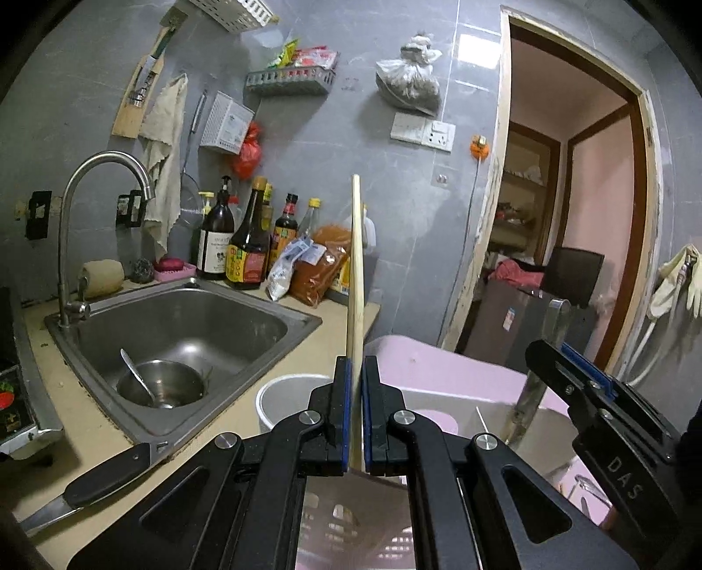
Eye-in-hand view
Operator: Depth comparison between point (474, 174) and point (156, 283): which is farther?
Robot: point (474, 174)
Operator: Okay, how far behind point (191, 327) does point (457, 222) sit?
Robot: 11.9 cm
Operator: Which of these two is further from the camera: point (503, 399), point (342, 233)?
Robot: point (342, 233)
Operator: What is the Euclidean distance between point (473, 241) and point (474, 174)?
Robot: 18.3 cm
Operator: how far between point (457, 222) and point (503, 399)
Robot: 46.5 cm
